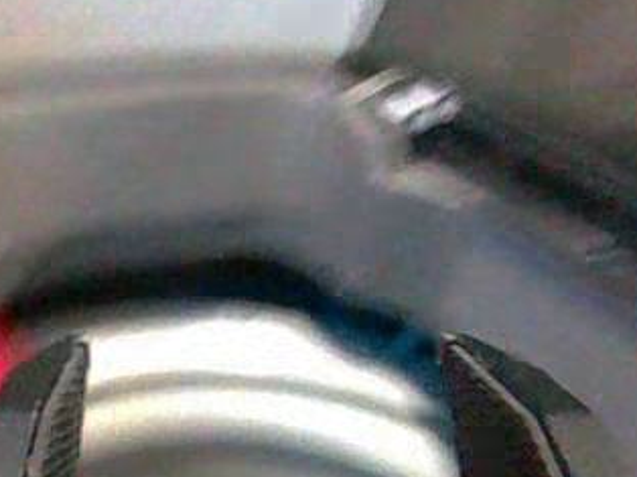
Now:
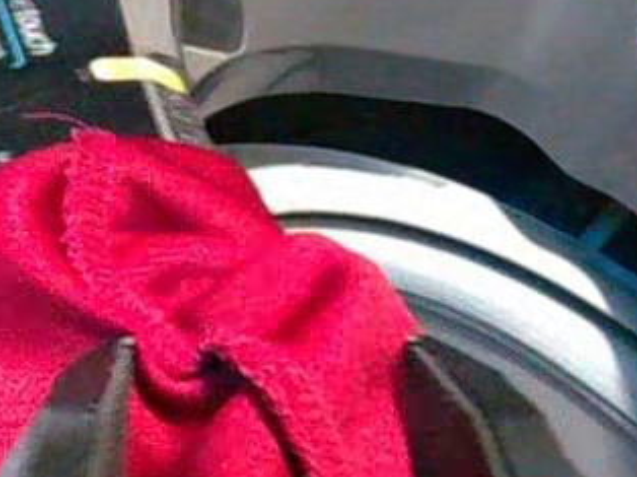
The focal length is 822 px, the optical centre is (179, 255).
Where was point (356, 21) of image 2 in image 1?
[108, 202]
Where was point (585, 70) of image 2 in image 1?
[333, 203]
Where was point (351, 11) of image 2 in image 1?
[101, 194]
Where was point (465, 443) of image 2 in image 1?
on the gripper
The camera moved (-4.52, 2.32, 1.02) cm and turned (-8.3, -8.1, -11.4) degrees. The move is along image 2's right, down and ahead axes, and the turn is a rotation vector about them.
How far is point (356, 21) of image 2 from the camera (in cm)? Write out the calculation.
In image 1: (108, 202)
Lens distortion: small
Without the rotation = (108, 202) rotated by (8.3, 8.1, 11.4) degrees = (248, 79)
Disparity in x = 248 - 356 = -108 px
Pixels from centre = 248 - 179 = 69 px
Depth = (focal length × move right - pixels from centre × move ahead) / disparity = (822 × (-4.52) - 69 × 1.02) / (-108) = (-3715.44 - 70.38) / (-108) = -3785.82 / (-108) = 35.1 cm
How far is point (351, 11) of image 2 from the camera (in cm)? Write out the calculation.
In image 1: (101, 194)
Lens distortion: small
Without the rotation = (101, 194) rotated by (8.3, 8.1, 11.4) degrees = (242, 70)
Disparity in x = 242 - 351 = -109 px
Pixels from centre = 242 - 179 = 63 px
Depth = (focal length × move right - pixels from centre × move ahead) / disparity = (822 × (-4.52) - 63 × 1.02) / (-109) = (-3715.44 - 64.26) / (-109) = -3779.7 / (-109) = 34.7 cm
